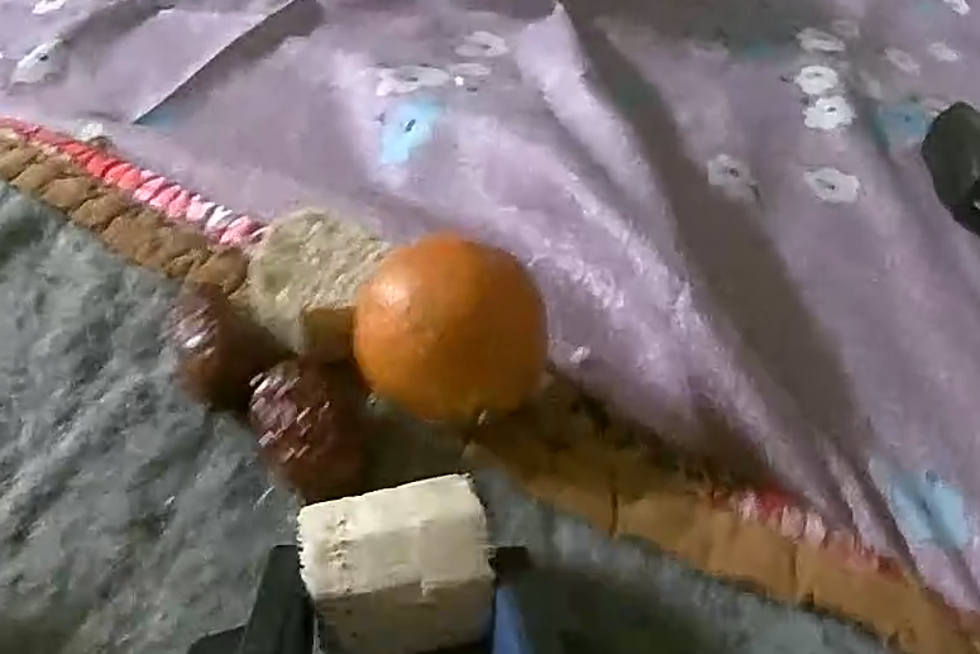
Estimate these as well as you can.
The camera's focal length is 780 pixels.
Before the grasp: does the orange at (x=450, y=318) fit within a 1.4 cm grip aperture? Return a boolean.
False

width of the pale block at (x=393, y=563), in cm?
2.7

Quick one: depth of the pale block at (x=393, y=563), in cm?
11.1

